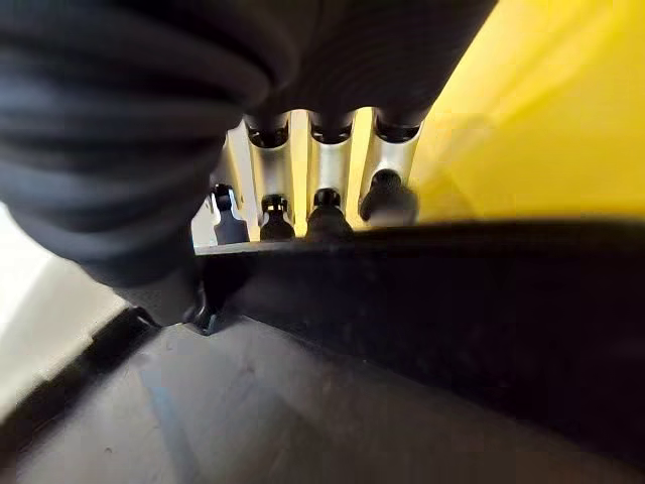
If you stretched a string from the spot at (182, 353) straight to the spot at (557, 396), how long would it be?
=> From the spot at (182, 353) to the spot at (557, 396) it is 106 millimetres.
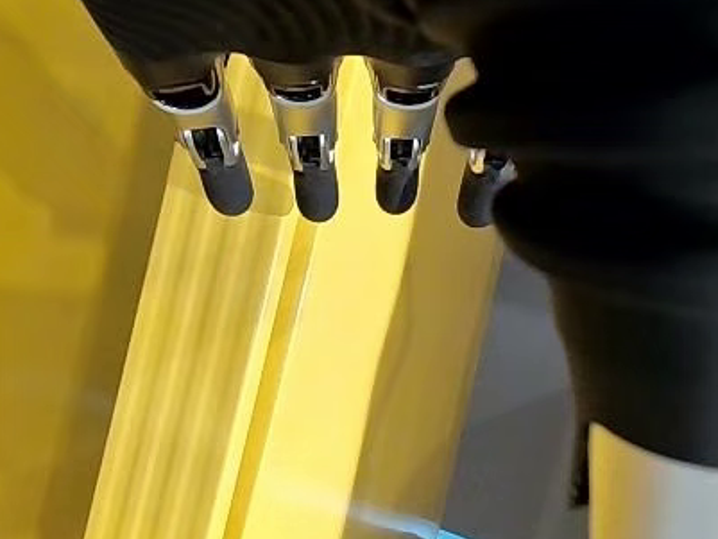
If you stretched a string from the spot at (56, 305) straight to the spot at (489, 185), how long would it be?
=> From the spot at (56, 305) to the spot at (489, 185) it is 314 millimetres.
